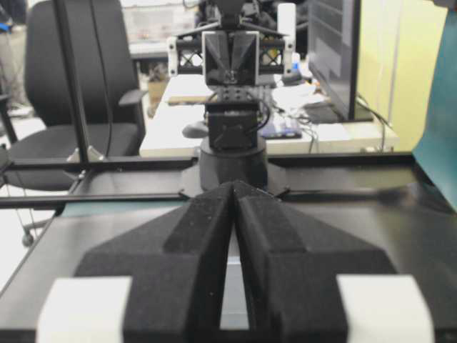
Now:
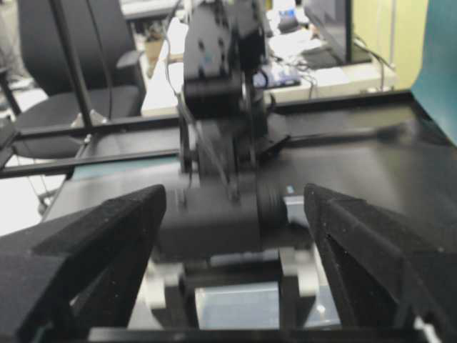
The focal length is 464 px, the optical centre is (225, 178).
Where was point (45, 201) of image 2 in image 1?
[31, 232]
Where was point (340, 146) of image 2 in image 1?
[339, 204]
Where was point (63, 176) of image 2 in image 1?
[53, 211]
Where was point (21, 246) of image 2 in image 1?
on the gripper
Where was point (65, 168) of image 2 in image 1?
[54, 204]
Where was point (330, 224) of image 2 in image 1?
on the gripper
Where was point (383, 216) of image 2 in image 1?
on the gripper
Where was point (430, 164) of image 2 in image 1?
[431, 231]
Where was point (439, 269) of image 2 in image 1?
on the gripper
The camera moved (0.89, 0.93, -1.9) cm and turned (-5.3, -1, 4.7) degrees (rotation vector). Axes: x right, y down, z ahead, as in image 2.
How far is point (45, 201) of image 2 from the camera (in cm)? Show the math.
In image 1: (31, 232)
Lens distortion: small
Corrected for the turn = (31, 232) rotated by (5.3, 1, -4.7) degrees = (45, 204)
Shift in y = 204 - 201 = 3 px, too small to triangulate
Depth: about 191.6 cm
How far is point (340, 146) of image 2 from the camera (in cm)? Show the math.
In image 1: (339, 204)
Lens distortion: small
Corrected for the turn = (339, 204) rotated by (5.3, 1, -4.7) degrees = (348, 151)
Shift in x = 348 - 340 = 8 px, too small to triangulate
Depth: about 74.3 cm
